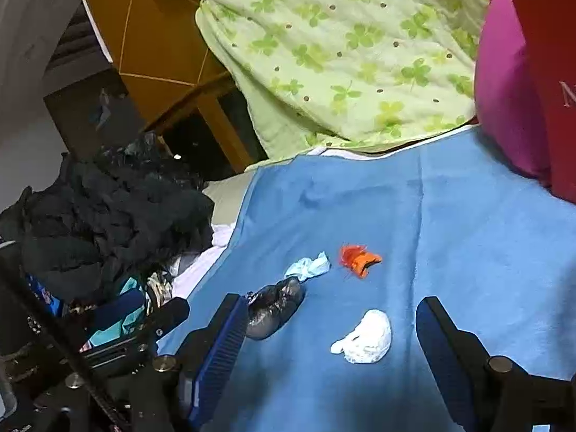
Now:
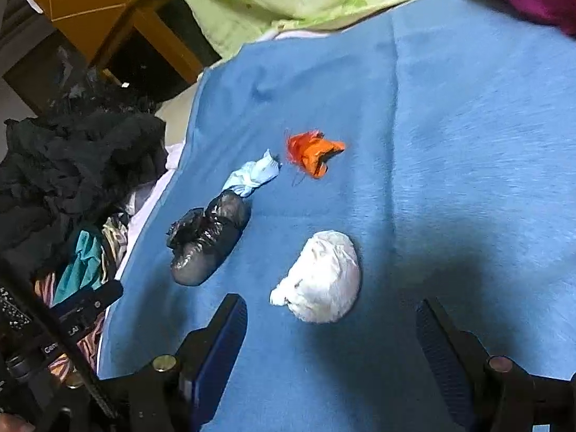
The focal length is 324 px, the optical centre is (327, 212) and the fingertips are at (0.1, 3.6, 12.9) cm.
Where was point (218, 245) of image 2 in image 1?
[282, 313]
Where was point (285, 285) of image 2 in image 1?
[342, 341]
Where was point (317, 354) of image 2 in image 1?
[360, 382]
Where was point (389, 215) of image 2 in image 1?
[411, 305]
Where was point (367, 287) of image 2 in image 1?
[396, 345]
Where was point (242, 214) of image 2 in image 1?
[300, 294]
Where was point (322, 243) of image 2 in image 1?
[373, 315]
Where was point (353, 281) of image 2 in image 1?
[388, 340]
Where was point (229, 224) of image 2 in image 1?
[291, 300]
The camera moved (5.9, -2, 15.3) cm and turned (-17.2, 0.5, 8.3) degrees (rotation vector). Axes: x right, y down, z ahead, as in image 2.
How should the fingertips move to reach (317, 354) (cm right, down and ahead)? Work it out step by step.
Same point in image 1: (360, 382)
Lens distortion: too large to triangulate
Estimated depth ≈ 20.3 cm
Right of the camera ≈ -0.6 cm
Down from the camera ≈ 9.5 cm
From the fingertips = (right, down, depth) − fingertips = (-0.6, 9.5, 20.3) − (0.1, 3.6, 12.9) = (-0.7, 5.9, 7.4) cm
If I closed now, would that point be between the fingertips? no
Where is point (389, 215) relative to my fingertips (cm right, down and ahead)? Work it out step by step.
Same point in image 1: (411, 305)
Lens distortion: too large to triangulate
Estimated depth ≈ 23.9 cm
Right of the camera = (x − centre x) × depth / focal length = (389 − 327) × 23.9 / 324 = 4.6 cm
Down from the camera = (y − centre y) × depth / focal length = (215 − 212) × 23.9 / 324 = 0.2 cm
From the fingertips = (right, down, depth) − fingertips = (4.6, 0.2, 23.9) − (0.1, 3.6, 12.9) = (4.5, -3.4, 11.0) cm
If I closed now, would that point be between the fingertips? no
